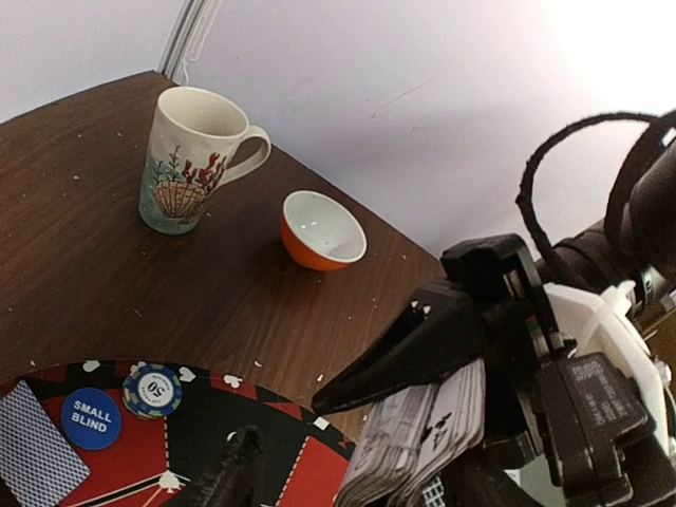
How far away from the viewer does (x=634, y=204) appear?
12.1cm

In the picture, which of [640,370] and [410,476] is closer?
[640,370]

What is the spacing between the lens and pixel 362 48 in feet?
1.729

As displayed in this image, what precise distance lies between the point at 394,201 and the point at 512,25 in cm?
39.0

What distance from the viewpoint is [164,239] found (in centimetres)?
34.9

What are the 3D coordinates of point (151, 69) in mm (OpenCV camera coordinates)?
(-382, -379, 547)

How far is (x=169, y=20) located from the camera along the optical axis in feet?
1.611

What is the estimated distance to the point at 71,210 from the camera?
29.3 cm

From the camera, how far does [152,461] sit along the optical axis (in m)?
0.210

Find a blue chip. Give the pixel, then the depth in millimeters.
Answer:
(152, 390), 217 millimeters

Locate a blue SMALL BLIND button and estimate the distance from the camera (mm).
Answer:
[91, 418], 199 mm

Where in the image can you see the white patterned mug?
(189, 160)

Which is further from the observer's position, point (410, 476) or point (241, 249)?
point (241, 249)

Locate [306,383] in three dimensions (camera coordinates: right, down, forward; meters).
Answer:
(-0.041, 0.119, 0.341)

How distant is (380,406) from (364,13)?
23.51 inches

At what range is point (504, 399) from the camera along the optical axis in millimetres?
127

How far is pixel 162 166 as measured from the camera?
289 millimetres

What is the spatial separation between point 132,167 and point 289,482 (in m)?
0.396

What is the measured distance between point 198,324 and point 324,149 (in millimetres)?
437

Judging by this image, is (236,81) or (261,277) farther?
(236,81)
